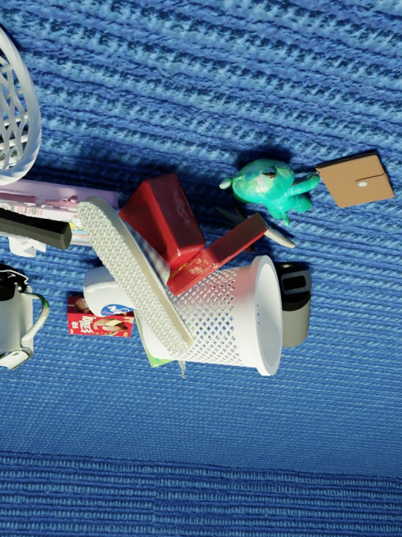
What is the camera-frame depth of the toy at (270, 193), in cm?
97.5
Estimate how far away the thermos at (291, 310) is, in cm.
132.9
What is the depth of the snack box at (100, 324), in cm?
143.5
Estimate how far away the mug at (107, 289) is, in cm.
123.0
